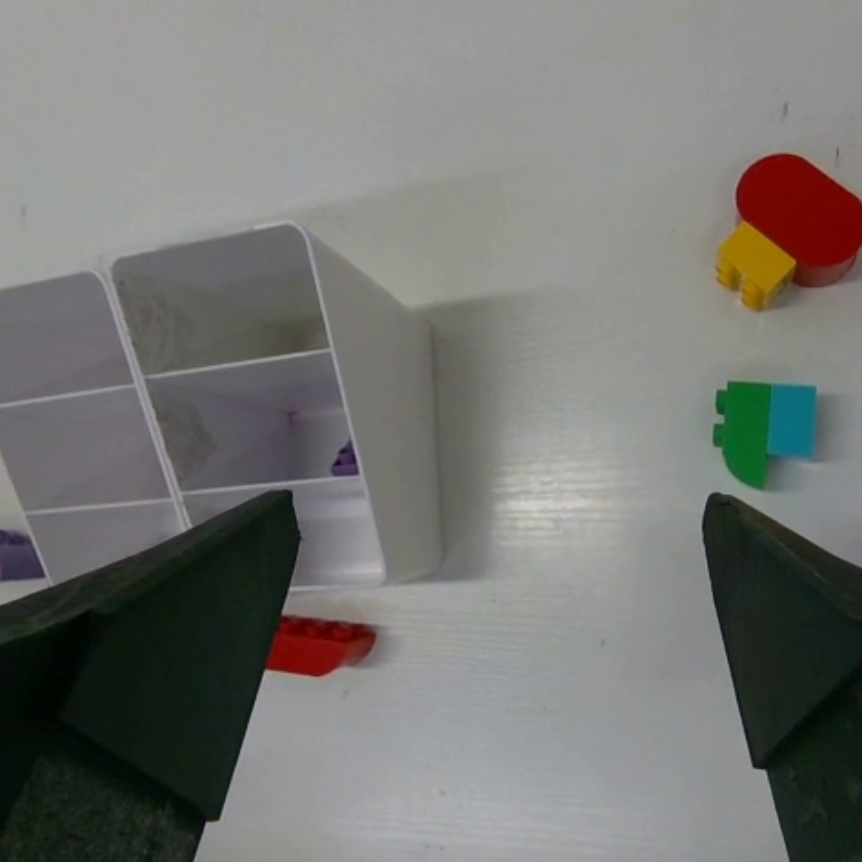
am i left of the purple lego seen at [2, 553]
nope

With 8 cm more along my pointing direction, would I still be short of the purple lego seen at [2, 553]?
yep

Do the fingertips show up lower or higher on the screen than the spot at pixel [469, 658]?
higher

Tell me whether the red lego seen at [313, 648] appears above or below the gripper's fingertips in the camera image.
below

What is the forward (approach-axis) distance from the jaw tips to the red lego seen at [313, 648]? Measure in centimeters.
6.3 cm

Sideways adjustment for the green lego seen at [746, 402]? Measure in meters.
right 0.104 m

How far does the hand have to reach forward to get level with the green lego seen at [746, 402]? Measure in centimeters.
13.1 cm

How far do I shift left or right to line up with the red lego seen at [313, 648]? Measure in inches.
left 4.0 in

